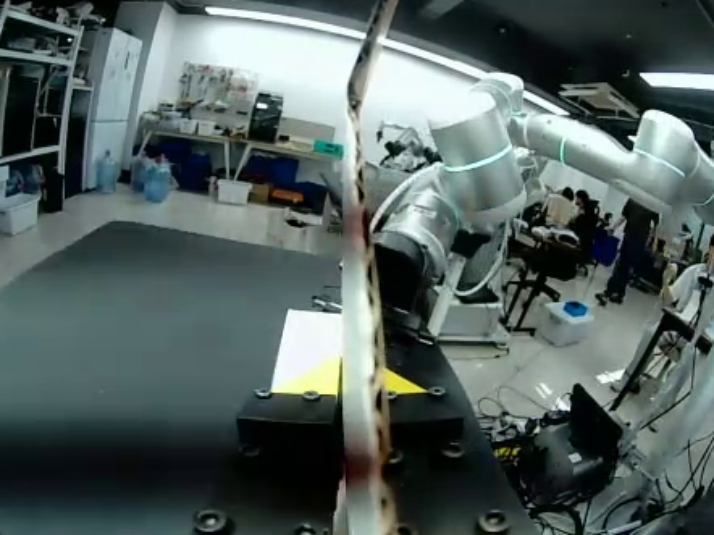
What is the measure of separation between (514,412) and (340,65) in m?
4.634

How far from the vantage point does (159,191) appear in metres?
3.214

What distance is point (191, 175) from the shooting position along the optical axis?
154.95 inches

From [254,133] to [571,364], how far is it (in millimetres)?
4224

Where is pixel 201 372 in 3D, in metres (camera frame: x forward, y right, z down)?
(0.336, -0.170, 0.119)

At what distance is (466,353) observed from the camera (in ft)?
6.355

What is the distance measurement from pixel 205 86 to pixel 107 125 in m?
1.651

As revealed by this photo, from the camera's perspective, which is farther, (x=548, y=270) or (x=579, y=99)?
(x=579, y=99)

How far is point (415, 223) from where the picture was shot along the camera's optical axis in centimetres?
41.5

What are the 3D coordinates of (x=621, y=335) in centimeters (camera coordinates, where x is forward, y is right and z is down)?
(263.1, 264.2, 75.5)

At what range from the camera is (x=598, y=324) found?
2812 mm

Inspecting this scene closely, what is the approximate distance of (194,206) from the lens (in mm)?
3427

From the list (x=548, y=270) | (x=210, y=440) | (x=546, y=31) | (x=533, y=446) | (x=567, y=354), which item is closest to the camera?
(x=210, y=440)

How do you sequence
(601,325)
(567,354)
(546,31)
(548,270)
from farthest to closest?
(546,31) > (601,325) > (548,270) > (567,354)

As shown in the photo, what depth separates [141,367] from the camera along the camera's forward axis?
30.8cm

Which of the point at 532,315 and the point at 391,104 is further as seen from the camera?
the point at 391,104

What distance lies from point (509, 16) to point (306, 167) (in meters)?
3.503

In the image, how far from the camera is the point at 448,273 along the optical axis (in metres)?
1.621

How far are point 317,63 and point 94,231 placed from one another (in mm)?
4569

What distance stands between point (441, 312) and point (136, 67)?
4.514 meters

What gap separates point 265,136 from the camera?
159.02 inches

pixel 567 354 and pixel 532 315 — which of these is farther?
pixel 532 315

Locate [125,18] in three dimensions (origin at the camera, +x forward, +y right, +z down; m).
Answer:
(2.918, -3.223, -3.332)
